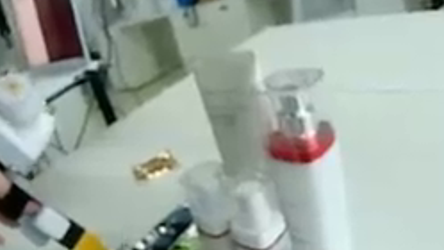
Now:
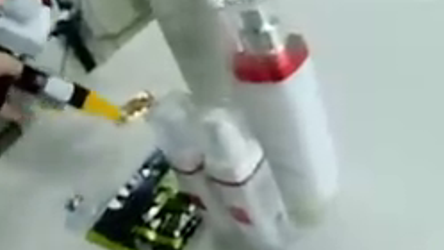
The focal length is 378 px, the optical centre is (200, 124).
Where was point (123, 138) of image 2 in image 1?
[143, 195]
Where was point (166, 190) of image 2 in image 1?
[182, 248]
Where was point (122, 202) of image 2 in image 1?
out of view
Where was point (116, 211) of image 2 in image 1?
out of view
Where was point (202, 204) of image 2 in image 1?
out of view
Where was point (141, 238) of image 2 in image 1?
out of view
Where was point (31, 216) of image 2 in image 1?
out of view
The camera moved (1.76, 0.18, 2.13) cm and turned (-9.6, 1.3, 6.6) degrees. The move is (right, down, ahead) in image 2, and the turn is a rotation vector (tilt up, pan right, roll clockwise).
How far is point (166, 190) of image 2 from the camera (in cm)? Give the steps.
In image 1: (182, 248)
Lens distortion: too large to triangulate
Depth ≈ 35.3 cm
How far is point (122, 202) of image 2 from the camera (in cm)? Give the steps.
In image 1: out of view, so can't triangulate
Depth ≈ 36.6 cm
